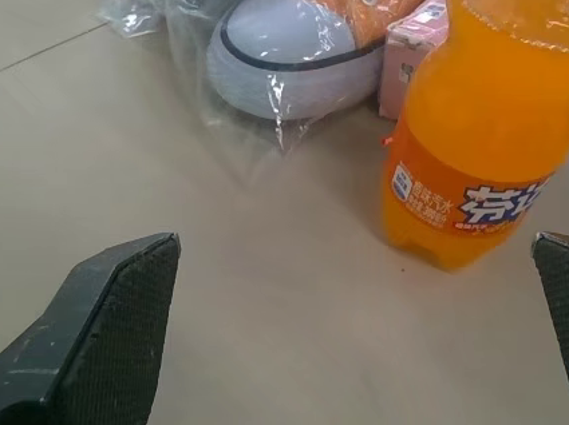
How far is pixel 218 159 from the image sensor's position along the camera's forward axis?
0.778 ft

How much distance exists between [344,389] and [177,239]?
103mm

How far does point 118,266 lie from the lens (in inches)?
3.09

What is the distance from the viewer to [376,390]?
17.6 centimetres

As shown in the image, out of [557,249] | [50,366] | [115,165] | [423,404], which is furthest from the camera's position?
[115,165]

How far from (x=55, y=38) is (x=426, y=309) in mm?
233

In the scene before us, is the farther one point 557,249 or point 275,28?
point 275,28

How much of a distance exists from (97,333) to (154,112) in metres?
0.20

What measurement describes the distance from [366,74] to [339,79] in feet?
0.06

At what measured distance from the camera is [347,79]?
0.25 meters

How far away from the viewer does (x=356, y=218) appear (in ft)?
0.73

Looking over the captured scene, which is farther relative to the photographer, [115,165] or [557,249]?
[115,165]

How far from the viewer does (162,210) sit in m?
0.22

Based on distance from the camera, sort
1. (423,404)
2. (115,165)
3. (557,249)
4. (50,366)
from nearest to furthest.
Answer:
(50,366) → (557,249) → (423,404) → (115,165)

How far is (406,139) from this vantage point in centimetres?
18.9

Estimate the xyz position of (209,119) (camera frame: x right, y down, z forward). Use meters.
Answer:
(-0.035, -0.044, 0.251)

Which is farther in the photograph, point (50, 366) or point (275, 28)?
point (275, 28)

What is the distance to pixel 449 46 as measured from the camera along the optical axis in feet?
0.54

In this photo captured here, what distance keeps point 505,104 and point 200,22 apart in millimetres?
177

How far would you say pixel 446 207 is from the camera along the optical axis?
18.7 cm

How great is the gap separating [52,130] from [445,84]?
0.17 metres

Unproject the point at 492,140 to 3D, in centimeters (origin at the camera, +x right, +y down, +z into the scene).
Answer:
(6.5, -2.2, 16.3)

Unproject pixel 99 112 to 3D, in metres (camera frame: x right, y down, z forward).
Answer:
(-0.086, -0.047, 0.251)
